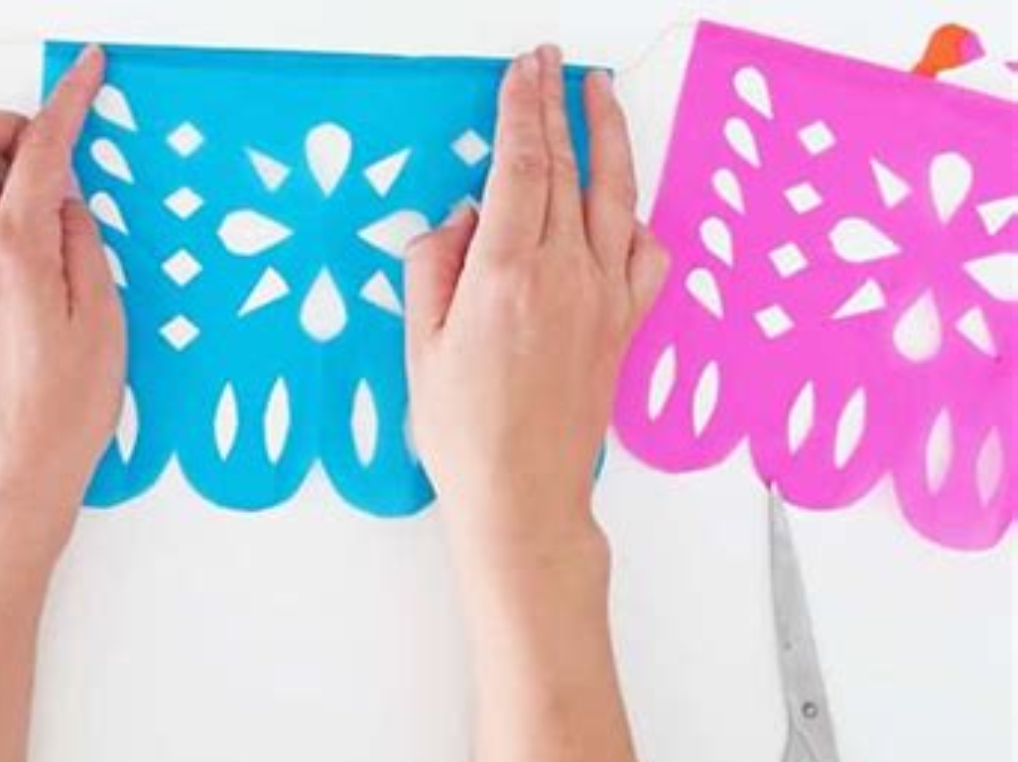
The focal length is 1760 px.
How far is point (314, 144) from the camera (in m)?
0.679
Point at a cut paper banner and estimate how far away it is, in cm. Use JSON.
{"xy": [272, 257], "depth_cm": 67.4}
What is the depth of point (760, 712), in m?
0.659
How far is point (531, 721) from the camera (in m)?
0.606
